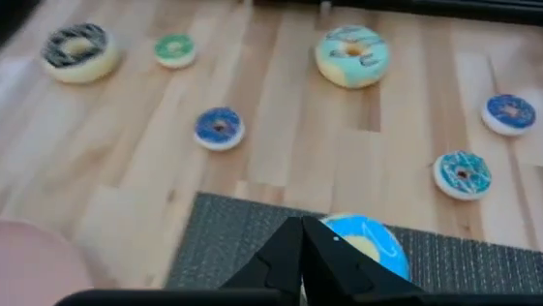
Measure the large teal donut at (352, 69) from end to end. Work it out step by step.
Real size ~ 8.0 cm
Endpoints: (316, 56), (388, 56)
Size in pixels = 388 - 316 = 72 px
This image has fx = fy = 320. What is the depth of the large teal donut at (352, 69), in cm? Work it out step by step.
Distance = focal length * real size / size in pixels = 320 * 8.0 / 72 = 35.6 cm
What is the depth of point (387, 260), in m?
0.227
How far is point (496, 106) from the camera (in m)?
0.321
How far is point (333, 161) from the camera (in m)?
0.306
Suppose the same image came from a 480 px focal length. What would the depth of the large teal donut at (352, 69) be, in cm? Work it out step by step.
Distance = focal length * real size / size in pixels = 480 * 8.0 / 72 = 53.3 cm
